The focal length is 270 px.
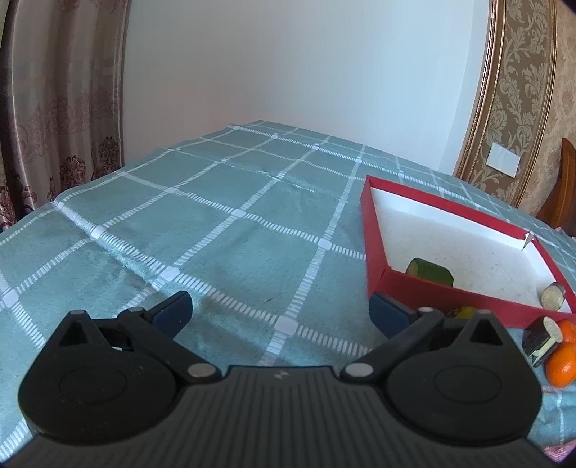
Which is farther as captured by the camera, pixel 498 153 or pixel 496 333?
pixel 498 153

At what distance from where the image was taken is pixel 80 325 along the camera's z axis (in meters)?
0.07

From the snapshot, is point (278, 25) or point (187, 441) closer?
point (187, 441)

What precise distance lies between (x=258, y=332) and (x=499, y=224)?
1.263 feet

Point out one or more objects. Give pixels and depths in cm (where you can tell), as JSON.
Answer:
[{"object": "red box", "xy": [374, 237], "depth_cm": 21.4}, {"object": "orange", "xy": [562, 364]}]

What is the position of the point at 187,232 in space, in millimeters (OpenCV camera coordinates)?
(-81, 4, 223)

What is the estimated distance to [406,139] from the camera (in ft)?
2.64

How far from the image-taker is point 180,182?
0.30 m

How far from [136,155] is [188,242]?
2.910 ft

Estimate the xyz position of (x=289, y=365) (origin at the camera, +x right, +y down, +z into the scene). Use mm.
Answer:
(5, 77, 137)

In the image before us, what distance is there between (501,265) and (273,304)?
307 mm

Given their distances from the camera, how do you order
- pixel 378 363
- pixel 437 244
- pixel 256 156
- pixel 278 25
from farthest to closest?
pixel 278 25 > pixel 256 156 > pixel 437 244 > pixel 378 363

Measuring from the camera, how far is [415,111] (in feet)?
2.47

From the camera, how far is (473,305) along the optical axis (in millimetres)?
162

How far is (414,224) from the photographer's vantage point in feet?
0.99

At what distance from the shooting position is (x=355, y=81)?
730mm

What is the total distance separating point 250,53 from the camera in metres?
0.71

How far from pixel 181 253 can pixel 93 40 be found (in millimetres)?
867
